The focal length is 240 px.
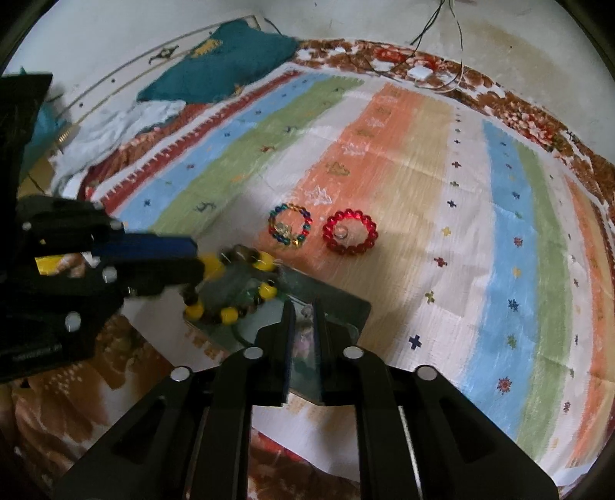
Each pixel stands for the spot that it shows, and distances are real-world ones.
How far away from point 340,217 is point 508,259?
10.59 inches

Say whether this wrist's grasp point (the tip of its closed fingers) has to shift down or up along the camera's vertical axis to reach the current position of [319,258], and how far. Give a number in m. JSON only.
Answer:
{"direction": "up", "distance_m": 0.029}

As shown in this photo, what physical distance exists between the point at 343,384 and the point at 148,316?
0.278m

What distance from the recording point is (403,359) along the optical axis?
0.680ft

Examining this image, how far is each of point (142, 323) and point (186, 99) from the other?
2.274 ft

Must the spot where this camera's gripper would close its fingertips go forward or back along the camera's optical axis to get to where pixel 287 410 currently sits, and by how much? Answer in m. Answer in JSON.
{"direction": "forward", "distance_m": 0.065}

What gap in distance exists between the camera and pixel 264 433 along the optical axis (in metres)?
0.182

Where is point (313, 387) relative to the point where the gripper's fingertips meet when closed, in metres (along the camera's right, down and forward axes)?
(0.004, 0.060, 0.019)

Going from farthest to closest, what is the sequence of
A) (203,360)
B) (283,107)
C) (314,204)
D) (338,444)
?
(283,107), (314,204), (203,360), (338,444)

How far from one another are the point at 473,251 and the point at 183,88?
2.880 ft

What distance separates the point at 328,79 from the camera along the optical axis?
1.960ft

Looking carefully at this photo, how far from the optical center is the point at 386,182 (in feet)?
1.134

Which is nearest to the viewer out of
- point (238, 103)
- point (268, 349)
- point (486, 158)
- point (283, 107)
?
point (268, 349)

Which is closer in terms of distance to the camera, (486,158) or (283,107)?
(486,158)

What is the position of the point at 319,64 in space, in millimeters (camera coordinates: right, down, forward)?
(48, -695, 676)

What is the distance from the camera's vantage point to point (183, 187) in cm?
36.8

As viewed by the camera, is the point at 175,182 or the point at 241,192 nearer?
the point at 241,192

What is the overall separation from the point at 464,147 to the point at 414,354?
45.2 centimetres

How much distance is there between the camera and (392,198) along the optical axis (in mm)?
328

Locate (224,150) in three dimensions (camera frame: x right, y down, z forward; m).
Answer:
(-0.163, -0.203, 0.421)

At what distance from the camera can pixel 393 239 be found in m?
0.292

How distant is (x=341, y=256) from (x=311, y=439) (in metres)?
0.209

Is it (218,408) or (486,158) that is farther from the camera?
(486,158)

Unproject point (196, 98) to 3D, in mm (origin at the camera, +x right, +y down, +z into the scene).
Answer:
(-341, -479, 566)

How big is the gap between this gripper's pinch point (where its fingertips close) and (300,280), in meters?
0.077

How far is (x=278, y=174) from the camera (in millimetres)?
366

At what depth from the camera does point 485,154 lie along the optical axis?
38.5cm
